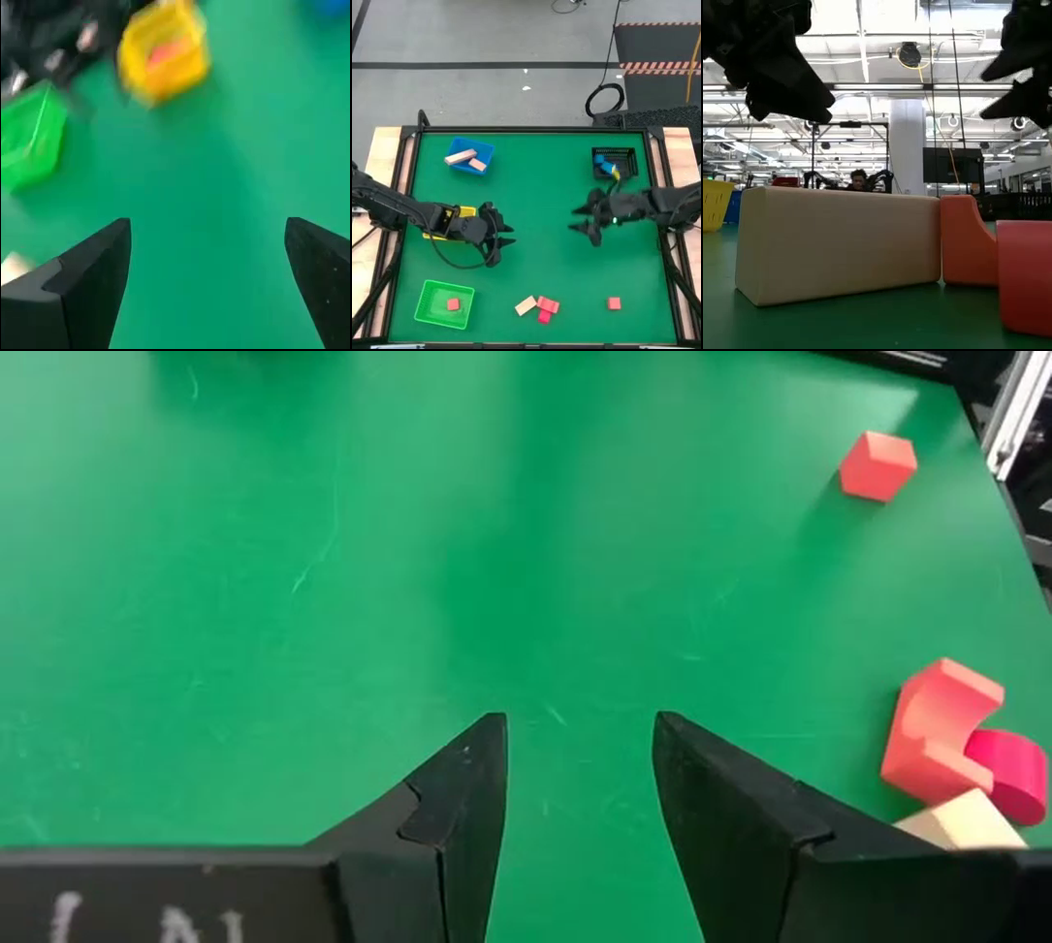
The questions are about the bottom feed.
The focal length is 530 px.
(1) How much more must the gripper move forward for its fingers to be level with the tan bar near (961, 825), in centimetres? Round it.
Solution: 8 cm in the pointing direction.
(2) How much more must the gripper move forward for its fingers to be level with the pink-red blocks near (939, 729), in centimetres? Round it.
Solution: 12 cm in the pointing direction.
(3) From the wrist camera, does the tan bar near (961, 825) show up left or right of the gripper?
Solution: Hmm, right.
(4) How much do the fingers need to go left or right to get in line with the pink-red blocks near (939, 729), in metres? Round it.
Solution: Approximately 0.18 m to the right.
